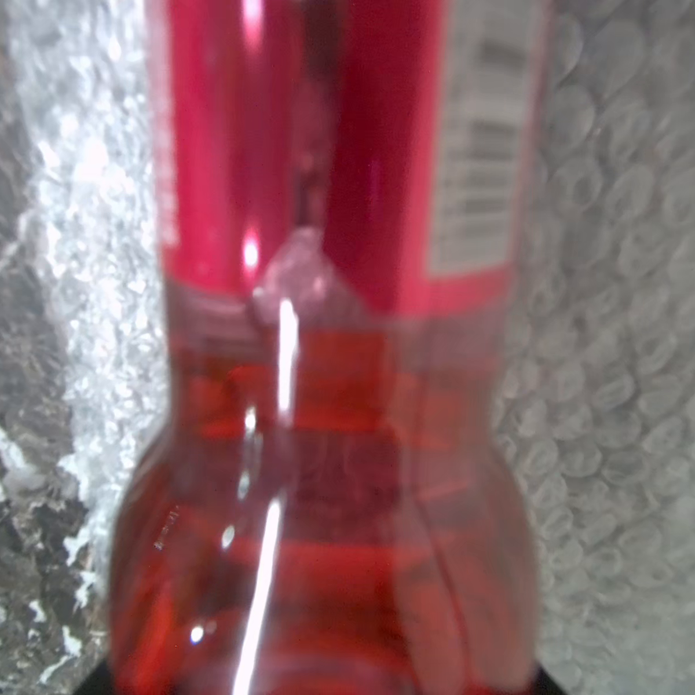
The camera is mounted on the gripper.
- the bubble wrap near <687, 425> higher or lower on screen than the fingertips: higher
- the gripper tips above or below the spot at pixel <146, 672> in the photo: above
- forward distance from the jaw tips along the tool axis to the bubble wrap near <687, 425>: 1.5 centimeters
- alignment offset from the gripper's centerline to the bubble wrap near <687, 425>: right: 9.0 centimeters / up: 2.9 centimeters
